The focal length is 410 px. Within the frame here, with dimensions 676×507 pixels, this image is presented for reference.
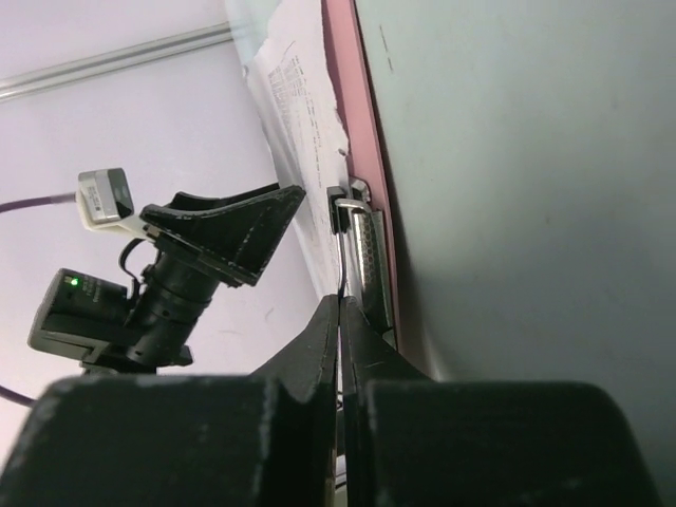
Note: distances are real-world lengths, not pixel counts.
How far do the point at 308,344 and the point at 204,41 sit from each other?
0.928 metres

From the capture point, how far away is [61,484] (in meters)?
0.029

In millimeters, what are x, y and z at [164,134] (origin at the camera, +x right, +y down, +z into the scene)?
(-375, -256, 862)

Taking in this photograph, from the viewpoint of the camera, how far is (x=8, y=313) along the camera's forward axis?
2.754ft

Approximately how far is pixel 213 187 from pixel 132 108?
22.8 centimetres

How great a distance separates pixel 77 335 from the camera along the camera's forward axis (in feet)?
1.034

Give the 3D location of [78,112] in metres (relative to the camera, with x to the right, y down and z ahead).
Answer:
(-0.541, -0.295, 0.836)

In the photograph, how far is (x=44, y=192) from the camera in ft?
2.765

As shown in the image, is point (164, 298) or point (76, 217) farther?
point (76, 217)

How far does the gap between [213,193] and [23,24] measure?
419 millimetres

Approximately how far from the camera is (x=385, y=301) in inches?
5.23

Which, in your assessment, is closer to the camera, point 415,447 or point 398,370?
point 415,447

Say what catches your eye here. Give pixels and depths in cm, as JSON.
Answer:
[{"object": "clip", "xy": [354, 211], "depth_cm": 13.6}]

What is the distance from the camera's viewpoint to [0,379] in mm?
836

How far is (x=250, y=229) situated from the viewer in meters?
0.333

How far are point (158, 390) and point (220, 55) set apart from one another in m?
0.963

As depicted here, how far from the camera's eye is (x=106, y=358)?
338 millimetres

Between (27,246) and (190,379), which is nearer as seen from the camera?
(190,379)
